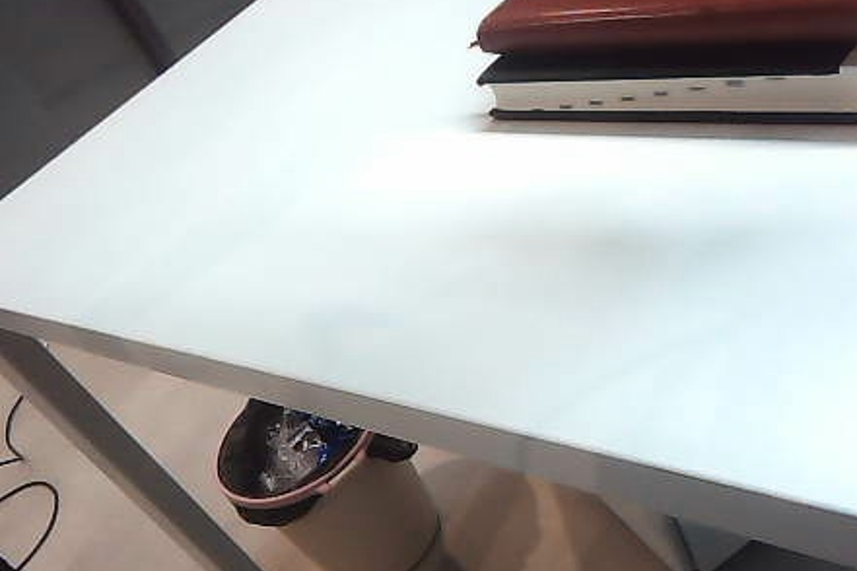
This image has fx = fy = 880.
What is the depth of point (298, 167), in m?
0.527
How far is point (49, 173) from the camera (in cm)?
73.7
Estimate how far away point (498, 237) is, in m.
0.378
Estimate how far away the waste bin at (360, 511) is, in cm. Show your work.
Physical size ≈ 32.3 cm
Edges: (218, 471), (437, 532)
Apparent size = √((437 − 218)² + (532 − 471)²) = 227 px
Depth = focal length × physical size ÷ apparent size = 880 × 32.3 ÷ 227 = 125.2 cm
